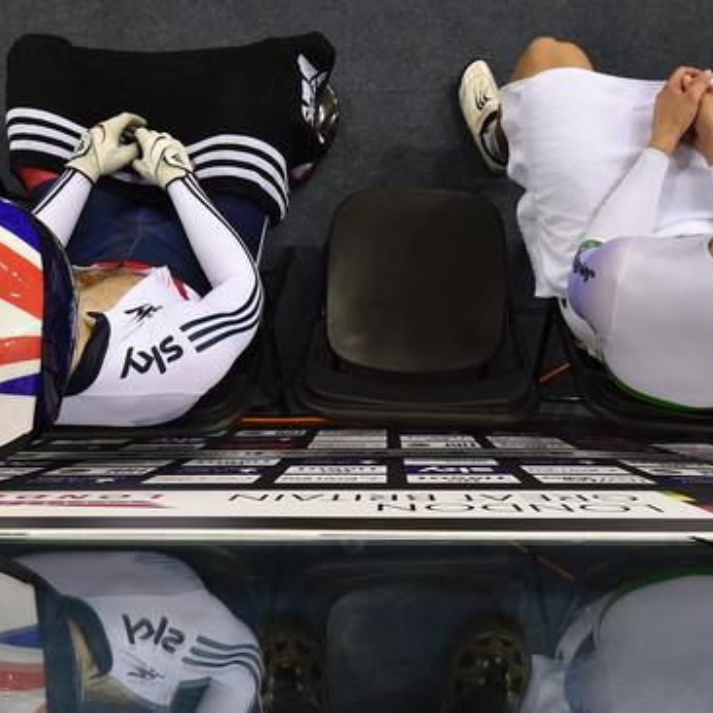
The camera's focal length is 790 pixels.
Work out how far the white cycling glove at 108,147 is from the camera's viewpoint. about 118.2 cm
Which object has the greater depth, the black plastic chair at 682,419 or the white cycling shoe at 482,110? the white cycling shoe
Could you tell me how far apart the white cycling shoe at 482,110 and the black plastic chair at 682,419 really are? about 67.5 cm
